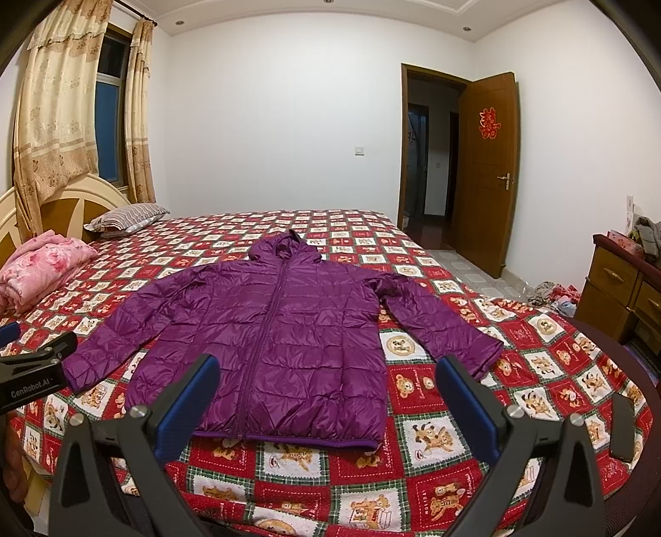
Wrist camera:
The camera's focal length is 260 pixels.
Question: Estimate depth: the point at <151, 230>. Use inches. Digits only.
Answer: 53.5

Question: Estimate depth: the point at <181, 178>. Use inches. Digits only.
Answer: 87.5

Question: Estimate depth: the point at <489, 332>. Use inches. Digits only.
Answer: 17.4

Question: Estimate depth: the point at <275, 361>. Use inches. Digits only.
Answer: 14.8

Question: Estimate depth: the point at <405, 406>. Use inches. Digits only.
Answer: 12.9

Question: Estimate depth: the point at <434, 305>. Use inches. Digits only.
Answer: 21.3

